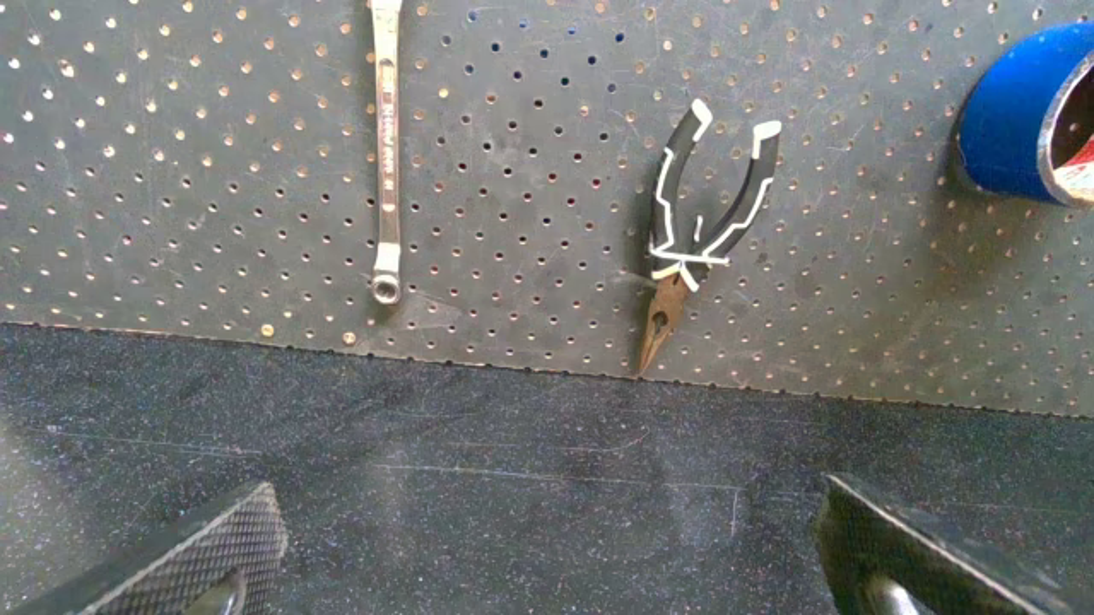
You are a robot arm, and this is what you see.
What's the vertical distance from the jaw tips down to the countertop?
The drop is 0.150 m.
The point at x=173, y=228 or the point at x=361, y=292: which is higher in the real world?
The point at x=173, y=228 is higher.
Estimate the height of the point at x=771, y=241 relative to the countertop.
Its height is 0.107 m.
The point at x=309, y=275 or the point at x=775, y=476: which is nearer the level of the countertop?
The point at x=775, y=476 is lower.
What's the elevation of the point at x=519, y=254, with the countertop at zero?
Its height is 0.081 m.
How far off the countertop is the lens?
The camera is at 0.229 m.
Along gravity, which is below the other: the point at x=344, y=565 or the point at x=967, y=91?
The point at x=344, y=565 is lower.
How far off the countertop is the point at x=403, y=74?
Its height is 0.176 m.
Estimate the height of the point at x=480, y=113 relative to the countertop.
It's 0.161 m up.
